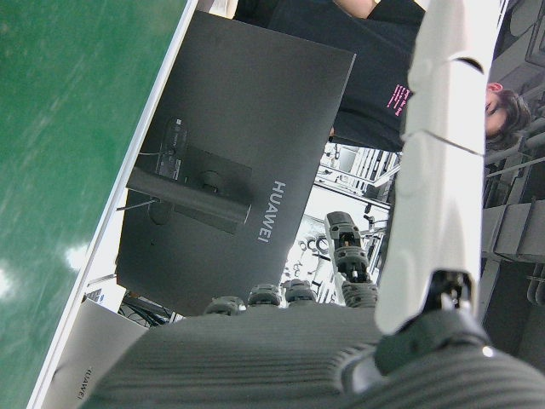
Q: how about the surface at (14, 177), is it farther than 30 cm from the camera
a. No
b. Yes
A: a
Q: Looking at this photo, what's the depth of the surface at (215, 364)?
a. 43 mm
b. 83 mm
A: b
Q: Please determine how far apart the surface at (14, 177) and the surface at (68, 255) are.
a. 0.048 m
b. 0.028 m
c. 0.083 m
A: c
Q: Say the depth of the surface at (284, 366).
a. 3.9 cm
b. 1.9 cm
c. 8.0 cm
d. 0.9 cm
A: c
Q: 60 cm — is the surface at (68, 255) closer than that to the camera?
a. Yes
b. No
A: a
